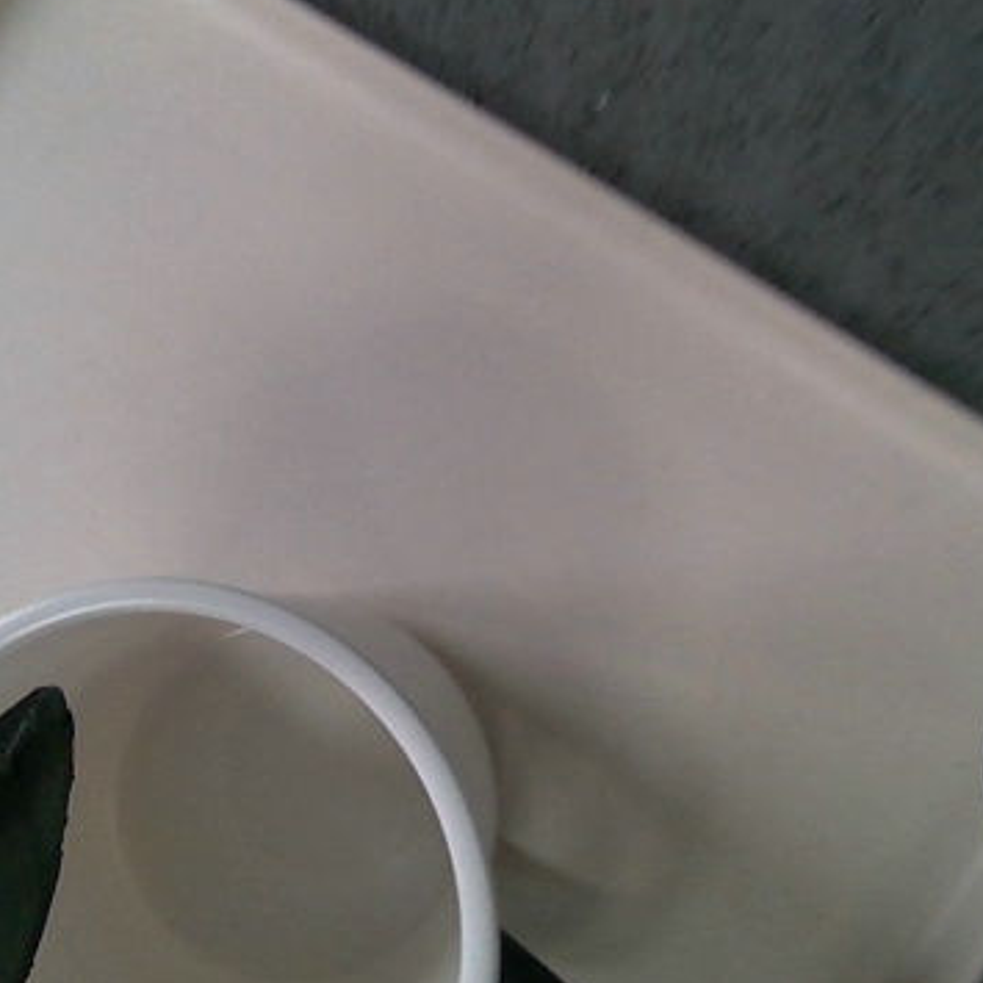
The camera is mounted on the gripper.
Relative to the TCP, is the mug at (278, 948) off to the right? True or false?
false
What's the z-distance of the mug at (278, 948) from the camera? Use a full sentence.
The mug at (278, 948) sits 9.1 inches from the camera.
